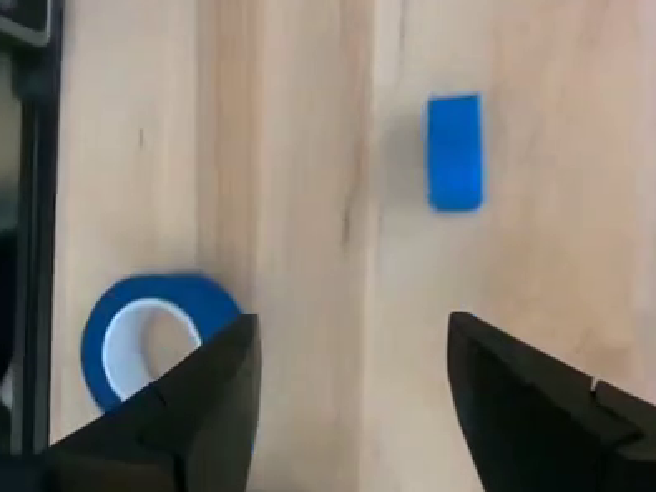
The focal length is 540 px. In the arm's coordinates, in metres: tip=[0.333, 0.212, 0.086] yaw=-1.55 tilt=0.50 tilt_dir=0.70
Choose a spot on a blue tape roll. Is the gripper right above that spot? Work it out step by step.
Blue tape roll: at (186, 295)
Spot straight below the gripper: (428, 310)
Offset right in the picture: about -0.091 m
Offset up in the picture: about 0.004 m
Picture right, in the arm's axes = (cos(yaw), sin(yaw)) = (cos(-1.55), sin(-1.55)) = (0.021, -1.000)
Picture up, in the arm's axes = (-sin(yaw), cos(yaw)) = (1.000, 0.021)
Move = offset right * picture right + offset up * picture up = -0.091 * (0.021, -1.000) + 0.004 * (1.000, 0.021) = (0.002, 0.091) m
Goal = tip + move = (0.333, 0.212) + (0.002, 0.091) = (0.335, 0.303) m
Length of the move = sqrt(0.002^2 + 0.091^2) = 0.091 m
Lined up (within 0.02 m)? 0.091 >= 0.02, so no
